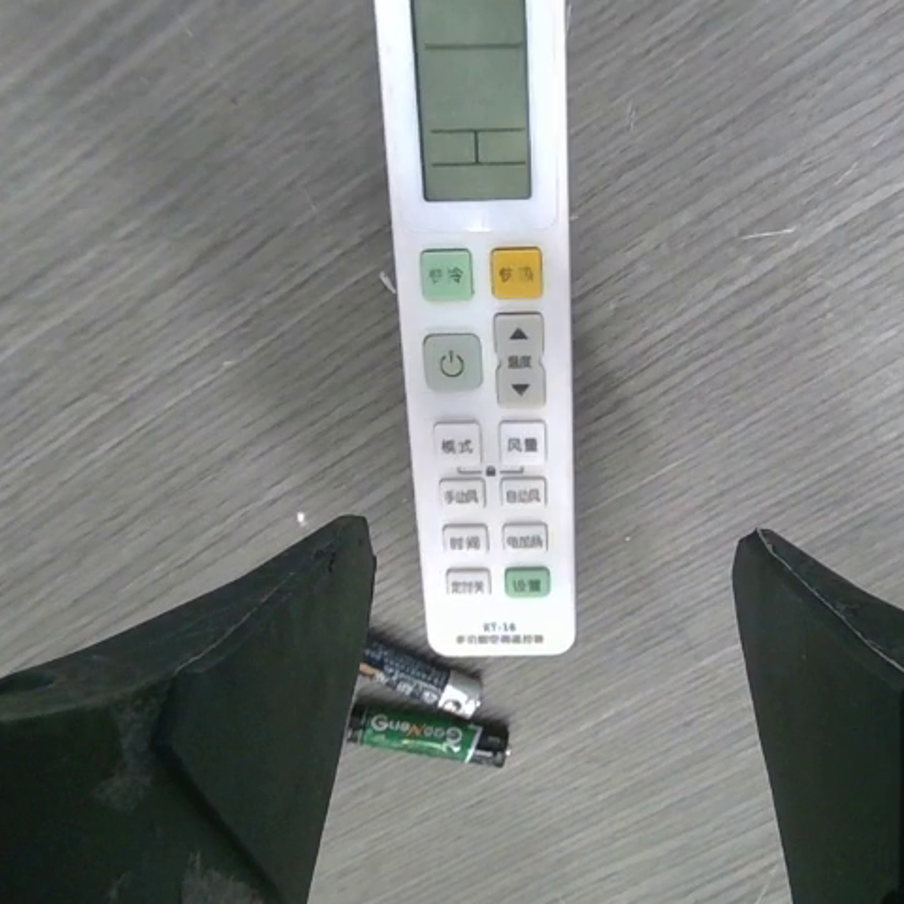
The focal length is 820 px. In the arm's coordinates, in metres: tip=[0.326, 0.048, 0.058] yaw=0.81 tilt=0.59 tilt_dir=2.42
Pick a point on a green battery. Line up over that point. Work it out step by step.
Green battery: pixel (437, 735)
Spot straight below the gripper: (557, 492)
Error right in the image ≈ -0.033 m
Error up in the image ≈ -0.073 m
Image right, in the arm's axes = (cos(yaw), sin(yaw)) = (cos(0.81), sin(0.81)) = (0.689, 0.724)
Image up, in the arm's axes = (-sin(yaw), cos(yaw)) = (-0.724, 0.689)
Move = error right * image right + error up * image up = -0.033 * (0.689, 0.724) + (-0.073) * (-0.724, 0.689) = (0.030, -0.074) m
New position = tip + move = (0.326, 0.048) + (0.030, -0.074) = (0.356, -0.026) m
Length of the move = sqrt(0.030^2 + (-0.074)^2) = 0.080 m
Lined up before moving (within 0.02 m)? 0.080 >= 0.02, so no
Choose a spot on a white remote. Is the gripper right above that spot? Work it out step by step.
White remote: pixel (471, 51)
Spot straight below the gripper: (557, 492)
Error right in the image ≈ -0.016 m
Error up in the image ≈ 0.088 m
Image right, in the arm's axes = (cos(yaw), sin(yaw)) = (cos(0.81), sin(0.81)) = (0.689, 0.724)
Image up, in the arm's axes = (-sin(yaw), cos(yaw)) = (-0.724, 0.689)
Move = error right * image right + error up * image up = -0.016 * (0.689, 0.724) + 0.088 * (-0.724, 0.689) = (-0.075, 0.049) m
New position = tip + move = (0.326, 0.048) + (-0.075, 0.049) = (0.251, 0.097) m
Length of the move = sqrt((-0.075)^2 + 0.049^2) = 0.090 m
Lined up (within 0.02 m)? 0.090 >= 0.02, so no
